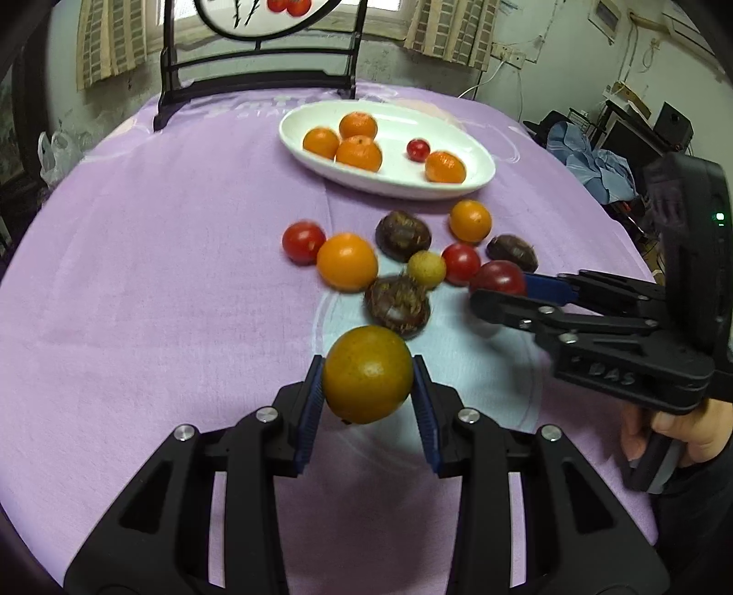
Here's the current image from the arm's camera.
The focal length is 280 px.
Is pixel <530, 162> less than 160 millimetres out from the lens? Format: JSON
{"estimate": false}
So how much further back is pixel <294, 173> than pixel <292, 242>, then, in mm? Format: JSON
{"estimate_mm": 77}
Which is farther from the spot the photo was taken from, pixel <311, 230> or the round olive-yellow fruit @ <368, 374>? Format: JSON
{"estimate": "pixel <311, 230>"}
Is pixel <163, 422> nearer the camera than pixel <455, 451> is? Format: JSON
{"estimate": false}
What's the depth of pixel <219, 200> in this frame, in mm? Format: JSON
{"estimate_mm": 216}
